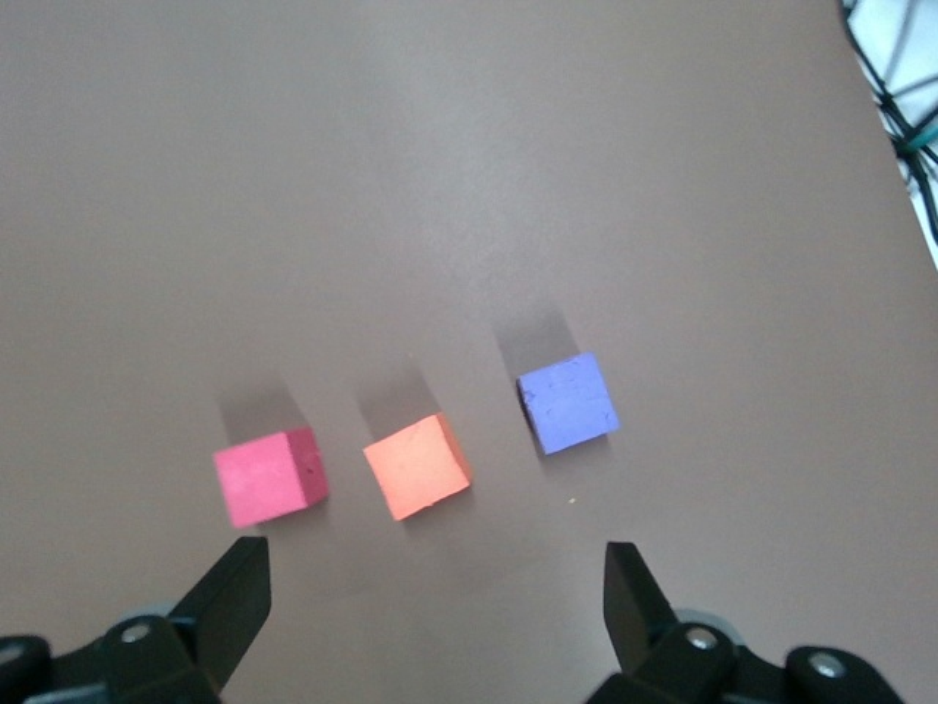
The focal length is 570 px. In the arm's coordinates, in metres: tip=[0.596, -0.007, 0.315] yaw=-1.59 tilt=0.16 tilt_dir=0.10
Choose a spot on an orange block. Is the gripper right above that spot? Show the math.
Orange block: pixel (416, 464)
Spot straight below the gripper: (470, 457)
Error right in the picture ≈ -0.038 m
Error up in the picture ≈ 0.001 m
Picture right, in the arm's axes = (cos(yaw), sin(yaw)) = (cos(-1.59), sin(-1.59)) = (-0.019, -1.000)
Picture up, in the arm's axes = (-sin(yaw), cos(yaw)) = (1.000, -0.019)
Move = error right × picture right + error up × picture up = -0.038 × (-0.019, -1.000) + 0.001 × (1.000, -0.019) = (0.002, 0.038) m
Goal = tip + move = (0.596, -0.007) + (0.002, 0.038) = (0.598, 0.031) m
Distance to move = √(0.002² + 0.038²) = 0.038 m
Lined up (within 0.02 m)? 0.038 ≥ 0.02, so no
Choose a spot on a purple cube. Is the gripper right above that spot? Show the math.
Purple cube: pixel (567, 402)
Spot straight below the gripper: (470, 457)
Error right in the picture ≈ 0.076 m
Error up in the picture ≈ 0.045 m
Picture right, in the arm's axes = (cos(yaw), sin(yaw)) = (cos(-1.59), sin(-1.59)) = (-0.019, -1.000)
Picture up, in the arm's axes = (-sin(yaw), cos(yaw)) = (1.000, -0.019)
Move = error right × picture right + error up × picture up = 0.076 × (-0.019, -1.000) + 0.045 × (1.000, -0.019) = (0.044, -0.077) m
Goal = tip + move = (0.596, -0.007) + (0.044, -0.077) = (0.640, -0.084) m
Distance to move = √(0.044² + (-0.077)²) = 0.089 m
Lined up (within 0.02 m)? 0.089 ≥ 0.02, so no
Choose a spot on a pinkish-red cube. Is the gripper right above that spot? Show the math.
Pinkish-red cube: pixel (271, 477)
Spot straight below the gripper: (470, 457)
Error right in the picture ≈ -0.150 m
Error up in the picture ≈ -0.008 m
Picture right, in the arm's axes = (cos(yaw), sin(yaw)) = (cos(-1.59), sin(-1.59)) = (-0.019, -1.000)
Picture up, in the arm's axes = (-sin(yaw), cos(yaw)) = (1.000, -0.019)
Move = error right × picture right + error up × picture up = -0.150 × (-0.019, -1.000) + (-0.008) × (1.000, -0.019) = (-0.005, 0.150) m
Goal = tip + move = (0.596, -0.007) + (-0.005, 0.150) = (0.591, 0.143) m
Distance to move = √((-0.005)² + 0.150²) = 0.150 m
Lined up (within 0.02 m)? 0.150 ≥ 0.02, so no
